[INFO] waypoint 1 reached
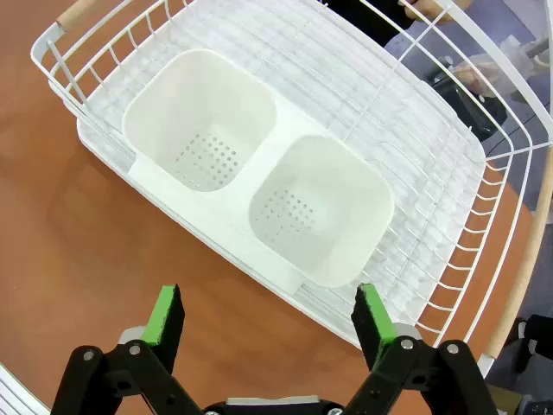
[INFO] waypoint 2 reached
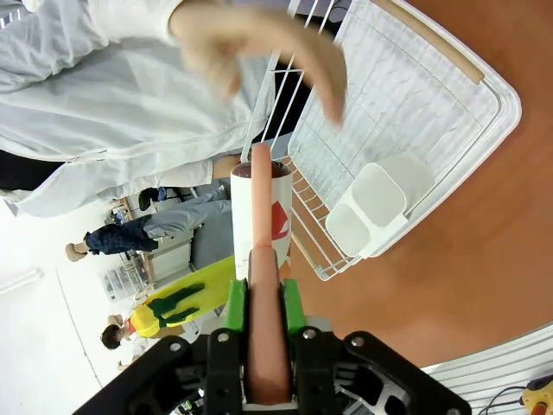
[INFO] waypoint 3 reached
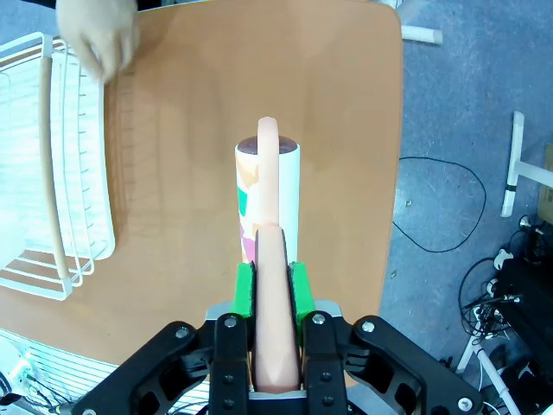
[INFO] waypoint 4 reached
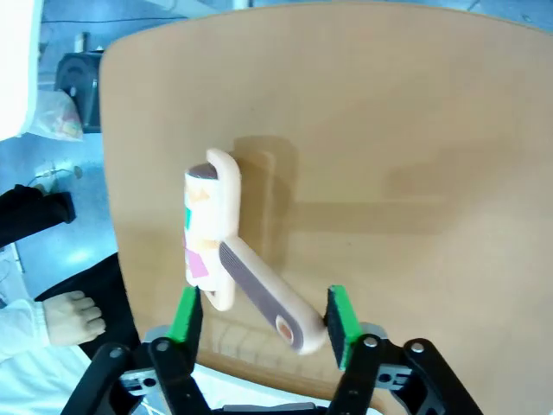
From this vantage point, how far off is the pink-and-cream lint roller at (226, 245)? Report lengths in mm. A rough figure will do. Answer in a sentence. The photo places the pink-and-cream lint roller at (226, 245) at a depth of 226 millimeters.
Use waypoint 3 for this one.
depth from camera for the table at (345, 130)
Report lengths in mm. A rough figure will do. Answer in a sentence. The table at (345, 130) has a depth from the camera of 368 millimeters.
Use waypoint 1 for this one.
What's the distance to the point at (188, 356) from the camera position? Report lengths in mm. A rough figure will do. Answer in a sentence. The range from the camera to the point at (188, 356) is 279 millimeters.
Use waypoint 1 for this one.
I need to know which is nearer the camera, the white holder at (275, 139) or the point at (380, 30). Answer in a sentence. Looking at the white holder at (275, 139) and the point at (380, 30), the camera sits closer to the white holder at (275, 139).
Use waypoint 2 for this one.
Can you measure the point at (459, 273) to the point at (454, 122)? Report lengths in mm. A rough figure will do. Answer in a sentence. Measured in 3D, the distance from the point at (459, 273) to the point at (454, 122) is 252 millimeters.
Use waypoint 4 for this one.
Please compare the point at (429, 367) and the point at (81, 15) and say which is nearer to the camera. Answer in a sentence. Of the point at (429, 367) and the point at (81, 15), the one in front from the camera's view is the point at (429, 367).
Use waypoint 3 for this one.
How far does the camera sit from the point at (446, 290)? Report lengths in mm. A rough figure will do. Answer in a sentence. The camera depth at the point at (446, 290) is 1269 millimeters.
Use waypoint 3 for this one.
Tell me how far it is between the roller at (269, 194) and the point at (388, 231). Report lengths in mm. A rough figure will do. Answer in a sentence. Measured point to point, the roller at (269, 194) and the point at (388, 231) are 256 millimeters apart.
